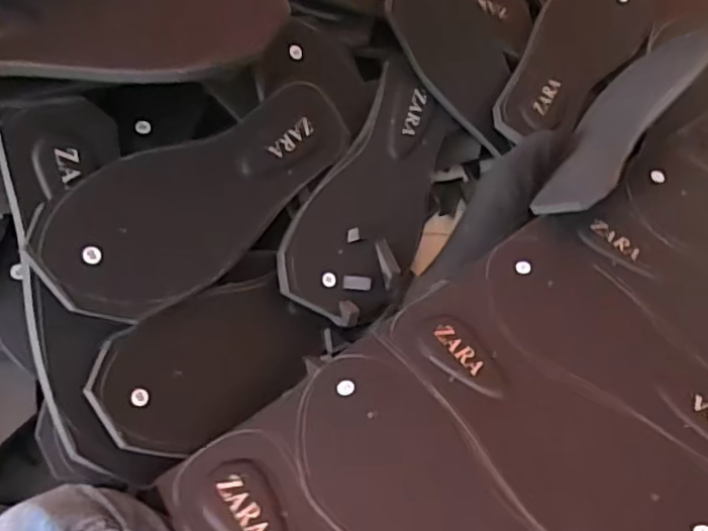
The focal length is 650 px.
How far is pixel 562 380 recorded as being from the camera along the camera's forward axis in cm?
42.9

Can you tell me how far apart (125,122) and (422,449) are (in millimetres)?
316

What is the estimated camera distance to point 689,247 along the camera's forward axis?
0.51 meters

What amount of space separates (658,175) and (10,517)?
1.796ft

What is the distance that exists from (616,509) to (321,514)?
0.549 ft

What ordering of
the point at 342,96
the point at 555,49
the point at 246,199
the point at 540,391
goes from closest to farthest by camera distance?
the point at 540,391 → the point at 246,199 → the point at 342,96 → the point at 555,49

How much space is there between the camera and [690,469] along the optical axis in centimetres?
37.0

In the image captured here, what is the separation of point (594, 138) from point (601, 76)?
0.391ft

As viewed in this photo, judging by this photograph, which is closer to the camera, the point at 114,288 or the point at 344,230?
the point at 114,288

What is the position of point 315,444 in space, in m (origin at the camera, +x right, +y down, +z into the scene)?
(-0.024, 0.114, 0.414)

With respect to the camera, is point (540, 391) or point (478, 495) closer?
point (478, 495)

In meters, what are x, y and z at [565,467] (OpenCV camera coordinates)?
(0.126, 0.121, 0.385)

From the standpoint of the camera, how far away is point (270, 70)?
523 millimetres

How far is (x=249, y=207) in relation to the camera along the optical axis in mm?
491

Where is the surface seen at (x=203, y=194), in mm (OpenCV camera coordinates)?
(-108, -51, 473)

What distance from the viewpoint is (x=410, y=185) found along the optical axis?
565 mm

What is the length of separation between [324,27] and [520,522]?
41.8 centimetres

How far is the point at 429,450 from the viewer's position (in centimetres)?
39.6

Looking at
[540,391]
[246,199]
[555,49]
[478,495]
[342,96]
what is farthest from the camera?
[555,49]

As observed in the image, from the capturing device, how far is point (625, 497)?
36.5 cm

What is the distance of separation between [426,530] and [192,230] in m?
0.26

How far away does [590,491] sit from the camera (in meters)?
0.37

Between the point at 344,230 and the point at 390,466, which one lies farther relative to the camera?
the point at 344,230
